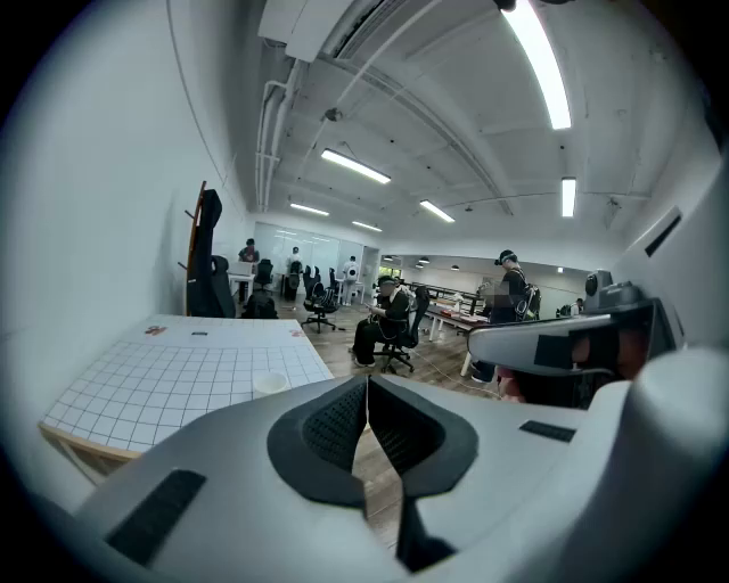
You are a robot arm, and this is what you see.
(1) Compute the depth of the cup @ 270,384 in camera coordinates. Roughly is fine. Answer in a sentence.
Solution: From the viewpoint of this photo, the cup @ 270,384 is 0.5 m away.
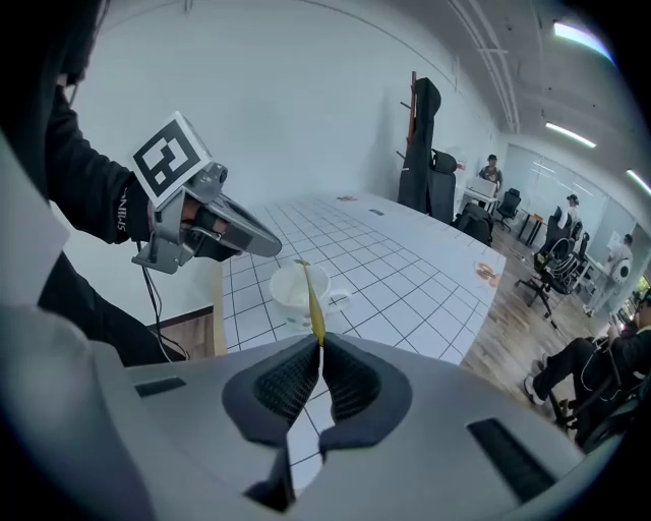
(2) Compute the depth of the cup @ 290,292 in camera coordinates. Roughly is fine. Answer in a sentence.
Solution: From the viewpoint of this photo, the cup @ 290,292 is 0.3 m away.
